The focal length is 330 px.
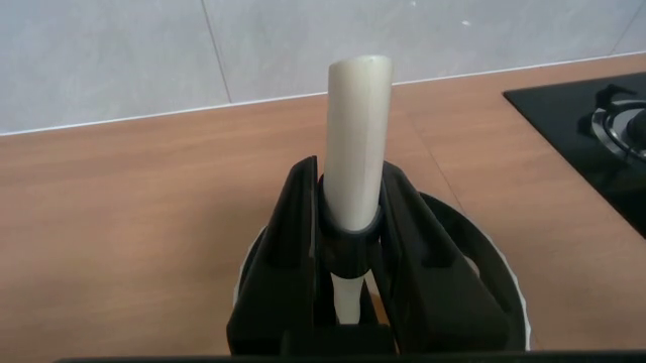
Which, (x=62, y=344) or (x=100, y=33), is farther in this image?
(x=100, y=33)

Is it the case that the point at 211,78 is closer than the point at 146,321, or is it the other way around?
the point at 146,321

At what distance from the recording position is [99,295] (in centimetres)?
36.8

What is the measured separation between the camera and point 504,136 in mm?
575

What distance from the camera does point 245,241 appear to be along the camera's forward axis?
0.418 metres

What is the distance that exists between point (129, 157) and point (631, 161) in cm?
81.8

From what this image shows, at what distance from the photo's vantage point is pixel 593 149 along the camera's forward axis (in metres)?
0.541

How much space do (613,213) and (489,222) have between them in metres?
0.192

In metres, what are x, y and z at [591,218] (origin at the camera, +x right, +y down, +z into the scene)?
(0.384, 0.047, 0.455)

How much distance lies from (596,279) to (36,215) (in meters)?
0.733

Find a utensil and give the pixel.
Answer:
[359, 141]

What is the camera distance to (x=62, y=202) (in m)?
0.460

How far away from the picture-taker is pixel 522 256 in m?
0.410

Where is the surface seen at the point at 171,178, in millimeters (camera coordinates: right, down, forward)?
(-227, -10, 493)

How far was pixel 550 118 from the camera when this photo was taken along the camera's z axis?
608 millimetres

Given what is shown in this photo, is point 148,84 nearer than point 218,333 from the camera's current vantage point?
No

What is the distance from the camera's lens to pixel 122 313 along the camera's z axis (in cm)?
35.5

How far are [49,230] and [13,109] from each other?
28.9cm
